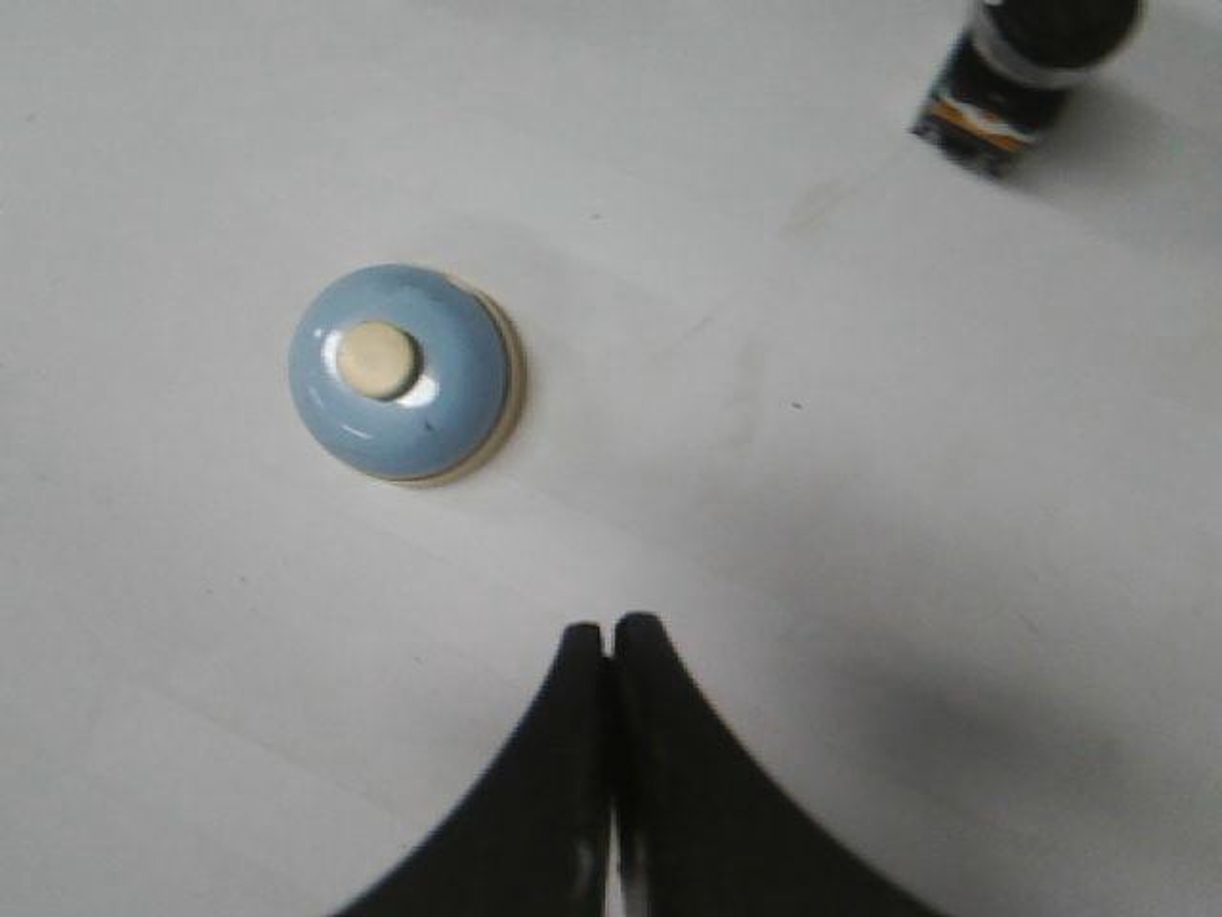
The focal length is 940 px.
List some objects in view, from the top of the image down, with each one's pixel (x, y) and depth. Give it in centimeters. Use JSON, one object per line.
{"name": "black bottle", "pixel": [1011, 73], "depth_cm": 22.4}
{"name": "blue round push button", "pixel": [403, 373], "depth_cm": 24.0}

